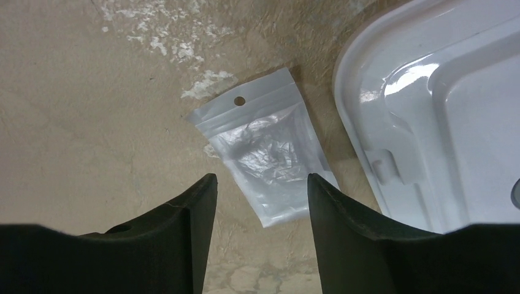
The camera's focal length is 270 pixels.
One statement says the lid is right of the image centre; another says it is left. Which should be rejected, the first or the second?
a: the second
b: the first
a
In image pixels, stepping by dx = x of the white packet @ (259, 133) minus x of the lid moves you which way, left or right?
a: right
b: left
b
